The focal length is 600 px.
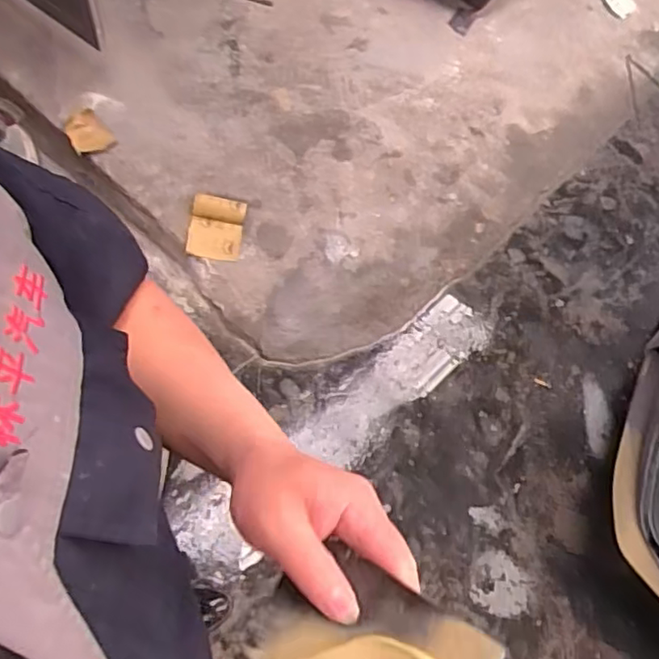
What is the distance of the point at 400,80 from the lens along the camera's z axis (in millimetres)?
1928

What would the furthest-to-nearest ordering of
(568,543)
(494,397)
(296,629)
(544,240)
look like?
(544,240) > (494,397) > (568,543) > (296,629)

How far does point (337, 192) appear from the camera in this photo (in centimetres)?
176.2

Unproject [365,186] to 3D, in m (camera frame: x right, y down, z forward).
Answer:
(0.106, -0.419, 1.762)

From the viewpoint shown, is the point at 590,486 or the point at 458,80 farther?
the point at 458,80

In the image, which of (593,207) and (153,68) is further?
(593,207)

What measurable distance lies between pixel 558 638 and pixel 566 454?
444mm

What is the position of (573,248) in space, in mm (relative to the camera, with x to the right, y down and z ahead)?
(782, -260, 1920)

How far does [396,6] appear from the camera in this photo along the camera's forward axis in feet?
6.699

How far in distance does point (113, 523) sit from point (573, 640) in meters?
1.403

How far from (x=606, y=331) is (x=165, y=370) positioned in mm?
1657

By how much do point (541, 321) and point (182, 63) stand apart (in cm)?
129.3

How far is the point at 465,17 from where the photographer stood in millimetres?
2082

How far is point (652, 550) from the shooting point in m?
1.223

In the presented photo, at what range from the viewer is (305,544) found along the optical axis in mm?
300

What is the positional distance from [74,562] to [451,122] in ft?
6.319

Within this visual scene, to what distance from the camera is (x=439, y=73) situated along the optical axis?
77.94 inches

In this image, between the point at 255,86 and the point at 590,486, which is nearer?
the point at 590,486

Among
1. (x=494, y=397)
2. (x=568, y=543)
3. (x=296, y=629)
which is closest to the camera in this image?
(x=296, y=629)

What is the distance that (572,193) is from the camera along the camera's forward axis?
2017 millimetres

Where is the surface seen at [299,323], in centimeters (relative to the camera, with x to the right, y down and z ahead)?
(-8.2, -1.6, 162.0)

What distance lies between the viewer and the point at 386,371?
1.610 metres

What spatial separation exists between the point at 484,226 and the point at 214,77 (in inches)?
36.66
